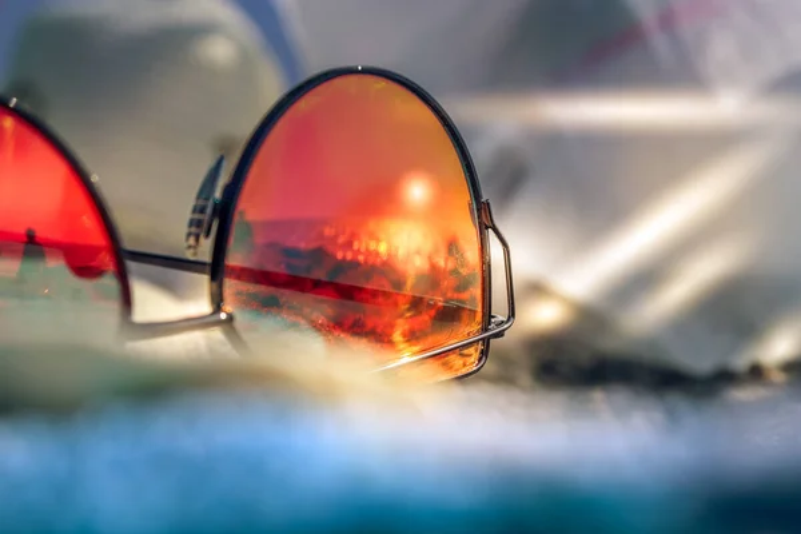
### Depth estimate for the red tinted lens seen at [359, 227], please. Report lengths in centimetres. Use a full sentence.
From where the picture was taken, the red tinted lens seen at [359, 227] is about 20.2 cm away.

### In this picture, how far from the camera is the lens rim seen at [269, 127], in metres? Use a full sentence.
In this image, the depth of the lens rim seen at [269, 127] is roughly 0.179 m.

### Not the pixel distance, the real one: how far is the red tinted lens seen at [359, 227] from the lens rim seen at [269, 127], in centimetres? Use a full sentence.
As the crow flies, the red tinted lens seen at [359, 227] to the lens rim seen at [269, 127] is 3.1 cm.

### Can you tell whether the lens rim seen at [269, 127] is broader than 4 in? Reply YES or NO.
NO.

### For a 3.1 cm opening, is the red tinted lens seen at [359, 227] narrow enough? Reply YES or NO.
NO.

